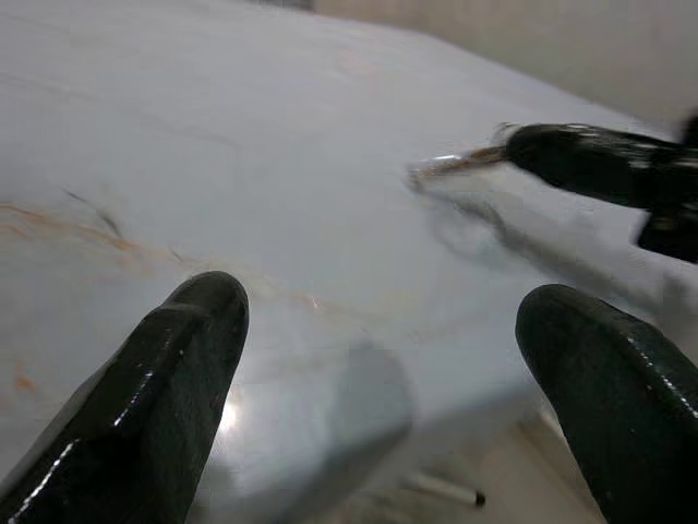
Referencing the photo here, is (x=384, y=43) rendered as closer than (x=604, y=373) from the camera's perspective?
No

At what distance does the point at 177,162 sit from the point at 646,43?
3.229 ft

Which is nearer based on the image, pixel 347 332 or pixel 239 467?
pixel 239 467

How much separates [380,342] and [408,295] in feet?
0.100

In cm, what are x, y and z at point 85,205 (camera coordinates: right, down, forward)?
(-10.8, -2.2, 17.5)

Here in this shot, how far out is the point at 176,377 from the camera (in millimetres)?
65

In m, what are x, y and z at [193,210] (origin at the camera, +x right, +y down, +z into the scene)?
(-0.070, -0.022, 0.190)

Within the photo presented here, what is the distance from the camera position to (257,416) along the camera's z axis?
0.118 m

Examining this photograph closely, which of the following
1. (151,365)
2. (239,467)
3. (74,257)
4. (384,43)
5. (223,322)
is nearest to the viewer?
(151,365)

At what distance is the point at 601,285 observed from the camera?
21.5cm

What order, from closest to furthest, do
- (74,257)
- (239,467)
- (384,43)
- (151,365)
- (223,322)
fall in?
(151,365)
(223,322)
(239,467)
(74,257)
(384,43)

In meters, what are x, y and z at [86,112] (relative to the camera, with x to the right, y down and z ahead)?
(-0.151, -0.082, 0.244)

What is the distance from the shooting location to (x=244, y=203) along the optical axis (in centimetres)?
20.3

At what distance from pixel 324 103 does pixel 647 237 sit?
255 millimetres

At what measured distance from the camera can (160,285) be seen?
14.9cm

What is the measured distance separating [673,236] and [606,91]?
0.849m

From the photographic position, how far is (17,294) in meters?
0.132

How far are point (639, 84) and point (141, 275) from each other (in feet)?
3.326

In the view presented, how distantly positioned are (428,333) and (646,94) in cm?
95.5

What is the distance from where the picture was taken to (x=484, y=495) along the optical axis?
88.9 centimetres

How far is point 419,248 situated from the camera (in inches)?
8.10

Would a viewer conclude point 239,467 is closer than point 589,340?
No

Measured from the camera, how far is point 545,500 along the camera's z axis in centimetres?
90.7
